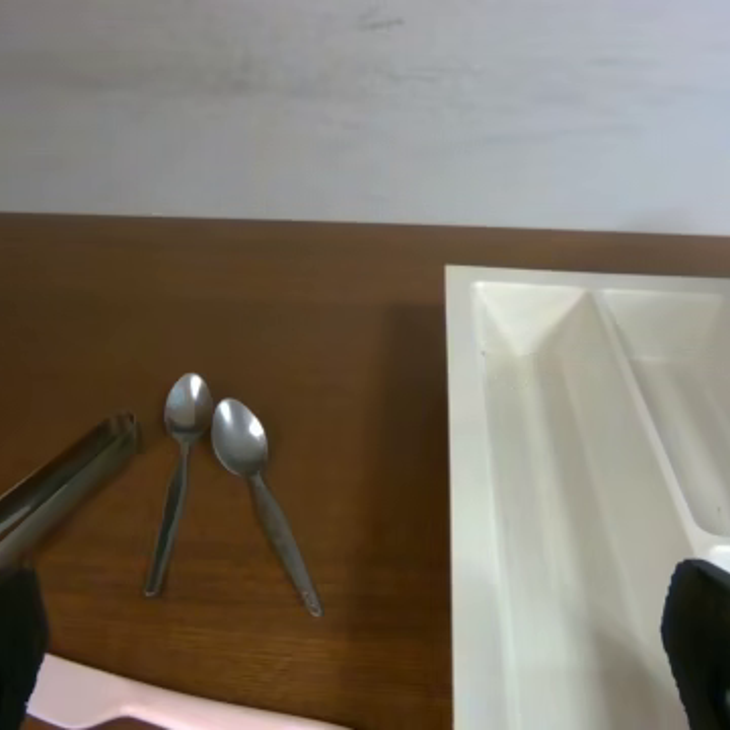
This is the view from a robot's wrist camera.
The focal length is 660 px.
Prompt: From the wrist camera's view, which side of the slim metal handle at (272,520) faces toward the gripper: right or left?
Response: right

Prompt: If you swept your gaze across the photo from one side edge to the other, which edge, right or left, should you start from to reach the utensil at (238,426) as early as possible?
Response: left

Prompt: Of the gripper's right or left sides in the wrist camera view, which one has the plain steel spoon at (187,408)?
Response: left

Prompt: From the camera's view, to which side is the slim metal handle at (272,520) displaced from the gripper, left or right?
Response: left

